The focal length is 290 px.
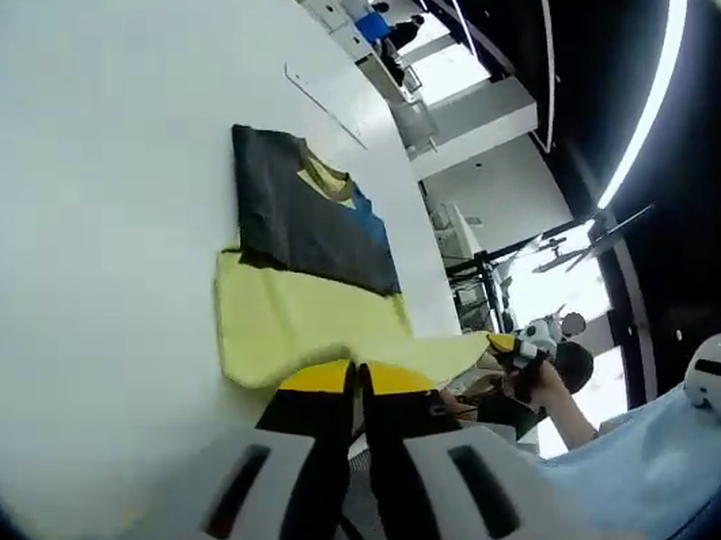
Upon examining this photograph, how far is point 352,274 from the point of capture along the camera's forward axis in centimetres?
36.9

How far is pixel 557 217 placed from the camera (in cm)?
413.7

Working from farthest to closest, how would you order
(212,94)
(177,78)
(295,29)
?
(295,29) → (212,94) → (177,78)

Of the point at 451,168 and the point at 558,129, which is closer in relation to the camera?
the point at 558,129

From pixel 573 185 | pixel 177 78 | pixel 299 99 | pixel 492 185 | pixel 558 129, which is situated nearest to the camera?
pixel 177 78

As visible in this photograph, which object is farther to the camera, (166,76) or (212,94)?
(212,94)

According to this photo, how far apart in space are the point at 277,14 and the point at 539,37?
3622 mm

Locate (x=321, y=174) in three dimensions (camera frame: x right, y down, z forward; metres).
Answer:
(-0.055, -0.133, 0.382)

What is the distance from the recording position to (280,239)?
26.5 centimetres

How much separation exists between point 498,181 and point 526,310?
2.35 meters

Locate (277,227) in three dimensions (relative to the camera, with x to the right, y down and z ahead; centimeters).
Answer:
(-8.0, -4.0, 26.6)

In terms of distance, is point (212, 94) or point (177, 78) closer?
point (177, 78)

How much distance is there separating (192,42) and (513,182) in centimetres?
540.5

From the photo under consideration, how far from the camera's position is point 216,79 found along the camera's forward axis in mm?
246

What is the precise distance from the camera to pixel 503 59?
11.234 feet

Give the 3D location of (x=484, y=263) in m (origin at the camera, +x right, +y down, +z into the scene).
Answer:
(0.509, -0.017, 1.103)

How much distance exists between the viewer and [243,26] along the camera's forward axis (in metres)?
0.32

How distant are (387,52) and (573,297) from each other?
4511mm

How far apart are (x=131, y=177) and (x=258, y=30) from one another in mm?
428

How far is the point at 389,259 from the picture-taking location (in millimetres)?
497

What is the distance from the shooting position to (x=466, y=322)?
2.20 metres

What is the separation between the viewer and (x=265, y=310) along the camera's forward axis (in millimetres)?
230

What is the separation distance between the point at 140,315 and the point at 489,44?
573.7 centimetres
